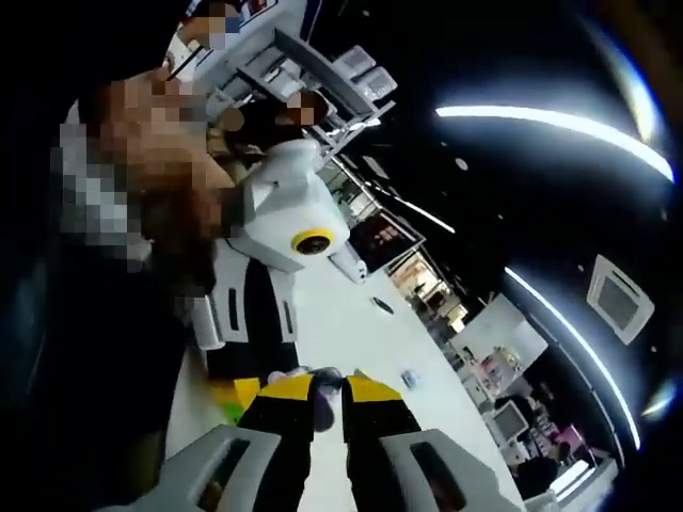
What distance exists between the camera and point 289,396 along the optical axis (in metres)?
0.082

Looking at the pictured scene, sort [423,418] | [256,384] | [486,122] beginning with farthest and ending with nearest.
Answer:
[486,122] > [423,418] > [256,384]

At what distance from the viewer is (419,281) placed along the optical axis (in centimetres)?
539.0

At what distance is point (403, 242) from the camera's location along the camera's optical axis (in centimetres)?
74.8

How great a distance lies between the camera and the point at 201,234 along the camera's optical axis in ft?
0.378

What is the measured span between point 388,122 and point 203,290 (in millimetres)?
4262

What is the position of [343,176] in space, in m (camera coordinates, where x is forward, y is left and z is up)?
(5.689, -0.268, 2.515)

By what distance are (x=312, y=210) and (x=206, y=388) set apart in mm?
132

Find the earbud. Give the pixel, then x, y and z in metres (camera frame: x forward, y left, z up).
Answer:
[324, 378], at (0.117, 0.005, -0.061)

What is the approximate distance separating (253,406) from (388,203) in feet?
19.681

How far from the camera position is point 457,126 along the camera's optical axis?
209.3 centimetres

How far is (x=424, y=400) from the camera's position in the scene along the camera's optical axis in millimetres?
384

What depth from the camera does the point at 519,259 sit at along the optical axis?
9.486ft

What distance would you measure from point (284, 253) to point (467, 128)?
2.993 metres

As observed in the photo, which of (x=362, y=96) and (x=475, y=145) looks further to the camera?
(x=475, y=145)

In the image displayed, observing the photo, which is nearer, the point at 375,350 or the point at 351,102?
the point at 375,350

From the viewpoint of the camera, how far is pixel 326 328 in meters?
0.320

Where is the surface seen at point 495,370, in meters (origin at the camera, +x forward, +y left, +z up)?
(2.672, -2.628, -1.628)
